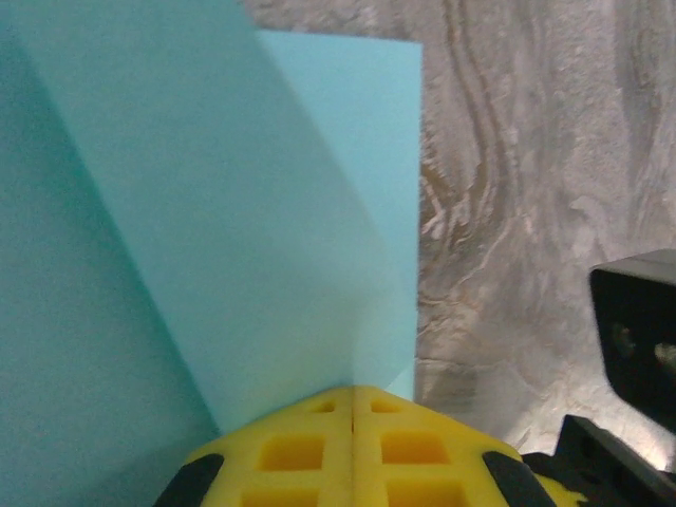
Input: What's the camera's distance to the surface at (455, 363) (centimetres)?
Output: 12.8 cm
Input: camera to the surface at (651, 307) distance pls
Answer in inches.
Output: 4.1 in
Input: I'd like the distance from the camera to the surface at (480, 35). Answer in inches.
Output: 4.1 in
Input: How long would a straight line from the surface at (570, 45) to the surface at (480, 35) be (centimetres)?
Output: 5.4 cm
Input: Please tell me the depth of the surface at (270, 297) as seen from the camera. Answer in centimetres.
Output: 7.5 cm
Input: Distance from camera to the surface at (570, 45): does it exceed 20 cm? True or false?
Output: false
